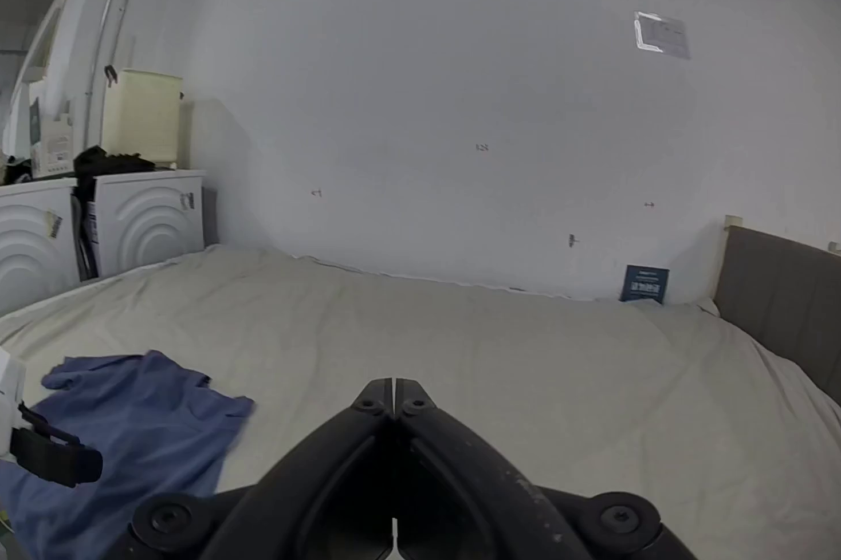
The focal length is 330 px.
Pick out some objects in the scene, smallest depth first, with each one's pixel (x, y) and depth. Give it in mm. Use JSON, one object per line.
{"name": "dark blue book", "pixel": [640, 282], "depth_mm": 943}
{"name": "white washing machine", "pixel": [135, 220], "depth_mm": 1019}

